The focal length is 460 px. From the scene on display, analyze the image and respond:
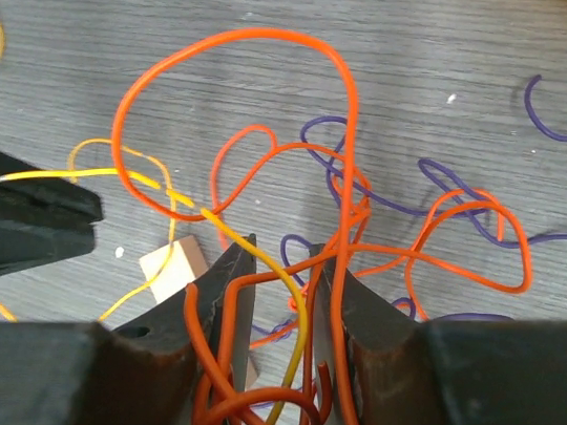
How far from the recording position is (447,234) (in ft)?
0.593

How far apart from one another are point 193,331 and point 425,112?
0.138 m

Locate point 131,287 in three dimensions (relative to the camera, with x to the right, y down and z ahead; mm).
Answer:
(-78, 38, 235)

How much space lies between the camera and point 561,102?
0.529 ft

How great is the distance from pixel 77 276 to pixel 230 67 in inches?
5.49

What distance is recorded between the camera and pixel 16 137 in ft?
0.815

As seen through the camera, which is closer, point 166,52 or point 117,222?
point 166,52

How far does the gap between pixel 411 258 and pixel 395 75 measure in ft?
0.245

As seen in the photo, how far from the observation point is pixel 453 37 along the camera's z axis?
0.558ft

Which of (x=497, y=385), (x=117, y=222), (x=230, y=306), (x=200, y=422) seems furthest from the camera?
(x=117, y=222)

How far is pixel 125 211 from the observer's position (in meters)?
0.230

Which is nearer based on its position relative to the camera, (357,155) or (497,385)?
(497,385)

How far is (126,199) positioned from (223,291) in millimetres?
148

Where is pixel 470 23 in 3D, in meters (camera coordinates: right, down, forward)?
(0.071, -0.072, 0.167)

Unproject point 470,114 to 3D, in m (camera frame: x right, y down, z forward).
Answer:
(0.072, -0.038, 0.172)

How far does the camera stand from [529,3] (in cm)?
16.0

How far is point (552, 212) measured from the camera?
0.548 feet

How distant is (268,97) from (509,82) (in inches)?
3.80

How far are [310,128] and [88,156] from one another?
11.9 centimetres

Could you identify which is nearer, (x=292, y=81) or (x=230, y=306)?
(x=230, y=306)

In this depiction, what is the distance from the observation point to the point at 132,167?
0.741 ft

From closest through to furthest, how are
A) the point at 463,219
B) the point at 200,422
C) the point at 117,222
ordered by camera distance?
the point at 200,422 < the point at 463,219 < the point at 117,222

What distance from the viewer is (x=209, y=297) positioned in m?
0.095
